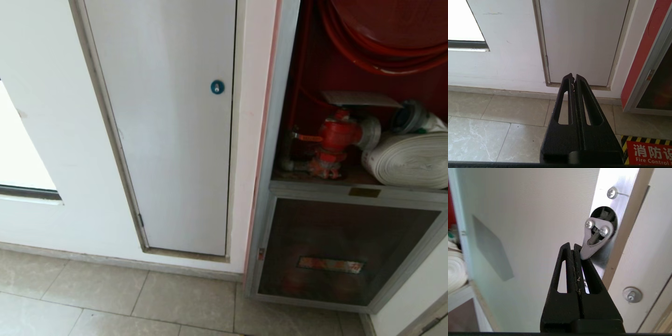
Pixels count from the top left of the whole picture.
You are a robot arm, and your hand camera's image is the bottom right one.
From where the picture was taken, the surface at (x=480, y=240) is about 21.3 inches away.
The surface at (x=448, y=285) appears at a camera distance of 25.4 inches.
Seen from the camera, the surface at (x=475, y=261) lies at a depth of 25.1 inches.
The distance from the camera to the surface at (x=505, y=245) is 16.4 inches.
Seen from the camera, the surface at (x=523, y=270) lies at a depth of 15.3 inches.
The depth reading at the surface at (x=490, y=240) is 18.8 inches.
